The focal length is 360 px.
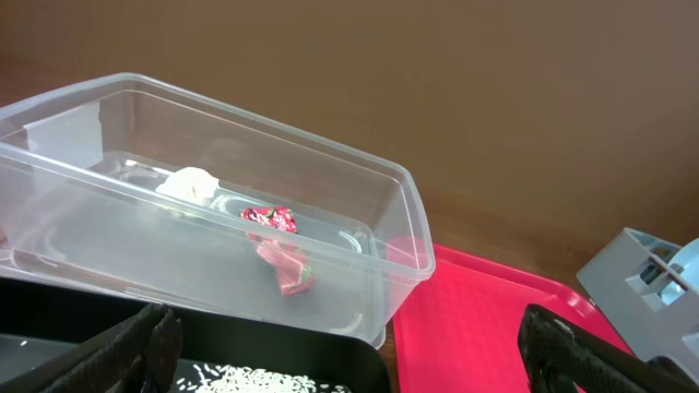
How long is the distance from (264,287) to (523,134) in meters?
0.53

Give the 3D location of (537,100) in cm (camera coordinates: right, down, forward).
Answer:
(30.6, -15.8, 57.4)

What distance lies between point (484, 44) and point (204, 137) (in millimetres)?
422

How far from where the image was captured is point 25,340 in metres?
0.21

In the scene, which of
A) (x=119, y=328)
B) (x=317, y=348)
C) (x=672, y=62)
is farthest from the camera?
(x=672, y=62)

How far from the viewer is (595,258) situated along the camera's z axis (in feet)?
1.76

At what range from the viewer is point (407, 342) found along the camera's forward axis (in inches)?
12.74

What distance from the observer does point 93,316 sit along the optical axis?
0.708 feet

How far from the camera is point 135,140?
0.38 m

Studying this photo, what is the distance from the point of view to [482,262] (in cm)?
46.2

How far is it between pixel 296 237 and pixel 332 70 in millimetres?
391

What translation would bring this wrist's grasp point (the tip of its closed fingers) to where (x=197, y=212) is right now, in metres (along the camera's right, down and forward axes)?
(-0.092, -0.025, 0.119)

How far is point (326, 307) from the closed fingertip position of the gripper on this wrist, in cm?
18.3

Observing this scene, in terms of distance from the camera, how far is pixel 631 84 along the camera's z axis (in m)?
0.56

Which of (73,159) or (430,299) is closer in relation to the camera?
(73,159)

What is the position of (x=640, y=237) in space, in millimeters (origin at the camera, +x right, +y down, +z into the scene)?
(425, 58, 513)

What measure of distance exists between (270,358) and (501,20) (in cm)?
53.5

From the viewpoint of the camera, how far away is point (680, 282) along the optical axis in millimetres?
418

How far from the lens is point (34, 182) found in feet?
0.72

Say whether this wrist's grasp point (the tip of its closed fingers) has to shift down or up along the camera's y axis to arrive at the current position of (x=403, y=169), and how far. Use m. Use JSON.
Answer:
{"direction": "up", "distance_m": 0.064}

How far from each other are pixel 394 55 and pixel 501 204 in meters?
0.35

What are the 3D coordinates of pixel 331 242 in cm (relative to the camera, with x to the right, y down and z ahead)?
(-2.1, 5.1, 40.3)

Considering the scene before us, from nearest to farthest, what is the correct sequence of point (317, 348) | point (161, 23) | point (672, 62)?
point (317, 348) → point (161, 23) → point (672, 62)

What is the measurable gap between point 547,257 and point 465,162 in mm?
208

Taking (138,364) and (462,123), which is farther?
(462,123)

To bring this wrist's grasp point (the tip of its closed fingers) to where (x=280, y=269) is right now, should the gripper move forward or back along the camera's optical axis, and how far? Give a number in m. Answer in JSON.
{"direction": "forward", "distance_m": 0.153}

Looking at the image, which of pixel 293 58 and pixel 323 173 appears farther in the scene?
pixel 293 58
